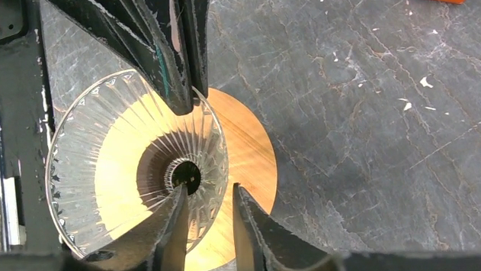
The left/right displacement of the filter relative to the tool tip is 0.053 m left.
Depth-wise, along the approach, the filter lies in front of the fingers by 0.055 m.
